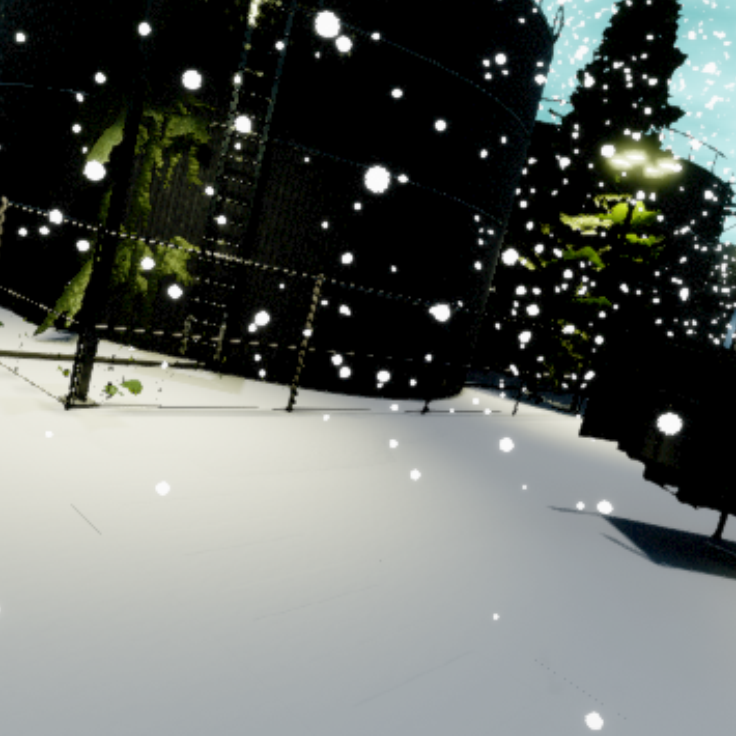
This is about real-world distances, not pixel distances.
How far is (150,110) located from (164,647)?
1392cm

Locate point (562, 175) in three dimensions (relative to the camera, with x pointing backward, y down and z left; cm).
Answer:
(-2684, -784, -791)

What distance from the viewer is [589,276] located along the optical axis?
2917 centimetres

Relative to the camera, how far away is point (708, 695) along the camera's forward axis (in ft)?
24.0

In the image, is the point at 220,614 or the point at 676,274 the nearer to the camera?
the point at 220,614

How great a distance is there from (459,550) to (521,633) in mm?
2088

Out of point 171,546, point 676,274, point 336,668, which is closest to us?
point 336,668

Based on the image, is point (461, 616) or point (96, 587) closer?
point (96, 587)

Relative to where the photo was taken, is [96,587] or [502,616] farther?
[502,616]

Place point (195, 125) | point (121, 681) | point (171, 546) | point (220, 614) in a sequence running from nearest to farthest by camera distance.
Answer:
point (121, 681) < point (220, 614) < point (171, 546) < point (195, 125)

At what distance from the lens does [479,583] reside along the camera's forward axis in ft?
28.6

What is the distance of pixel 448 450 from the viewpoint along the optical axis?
1549cm

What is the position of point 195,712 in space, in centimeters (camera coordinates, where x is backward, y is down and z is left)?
(-515, 265, 133)

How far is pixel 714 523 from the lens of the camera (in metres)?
14.9

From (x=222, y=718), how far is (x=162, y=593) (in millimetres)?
1803

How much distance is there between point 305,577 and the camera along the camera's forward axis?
7.72 metres

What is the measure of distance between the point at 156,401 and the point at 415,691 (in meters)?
8.73

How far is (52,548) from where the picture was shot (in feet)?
22.9

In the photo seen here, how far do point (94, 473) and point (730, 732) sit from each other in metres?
8.11

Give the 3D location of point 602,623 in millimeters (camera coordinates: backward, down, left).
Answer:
(-8467, 3231, -2969)

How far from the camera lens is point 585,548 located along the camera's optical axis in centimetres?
1113

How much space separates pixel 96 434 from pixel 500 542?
6629mm

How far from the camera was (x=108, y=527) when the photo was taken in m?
7.72
